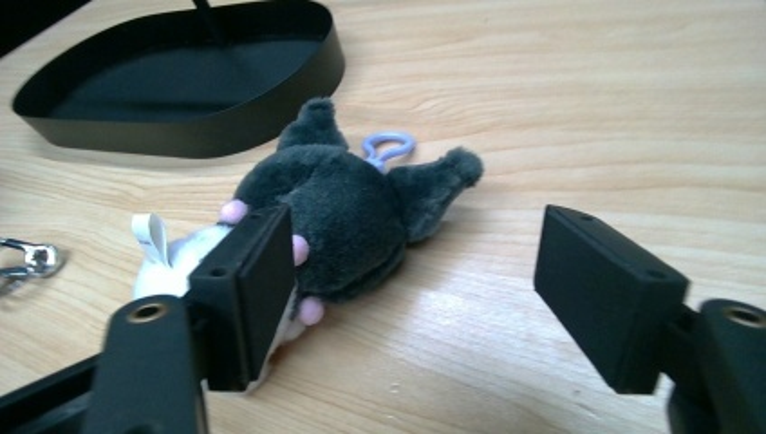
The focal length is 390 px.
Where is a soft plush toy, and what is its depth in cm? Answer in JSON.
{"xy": [365, 210], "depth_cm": 14.4}
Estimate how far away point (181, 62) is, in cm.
35.5
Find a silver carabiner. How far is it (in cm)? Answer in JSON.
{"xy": [40, 266], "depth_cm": 21.4}
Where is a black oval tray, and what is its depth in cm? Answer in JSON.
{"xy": [167, 87], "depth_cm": 33.1}
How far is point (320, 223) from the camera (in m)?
0.137
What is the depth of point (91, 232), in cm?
23.4
